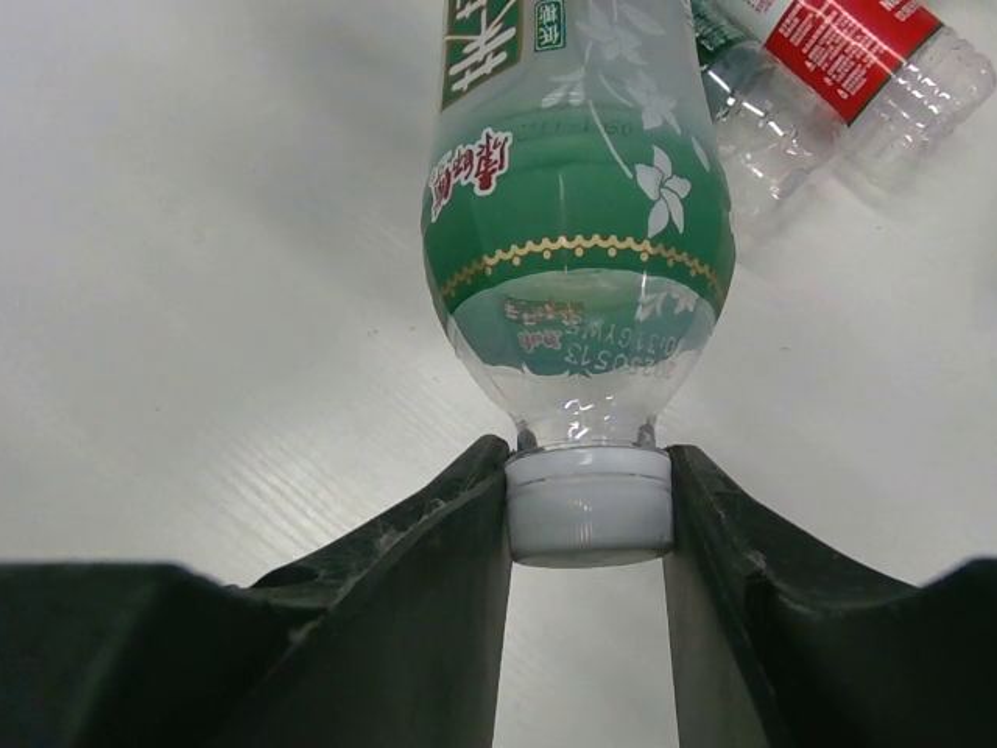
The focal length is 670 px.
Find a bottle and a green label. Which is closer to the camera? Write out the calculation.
Bottle: at (574, 206), depth ≈ 10.9 cm
Green label: at (482, 30), depth ≈ 13.2 cm
Compare the depths: 10.9 < 13.2
Answer: bottle
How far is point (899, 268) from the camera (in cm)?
32.7
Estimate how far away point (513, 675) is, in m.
0.29
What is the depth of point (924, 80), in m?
0.28
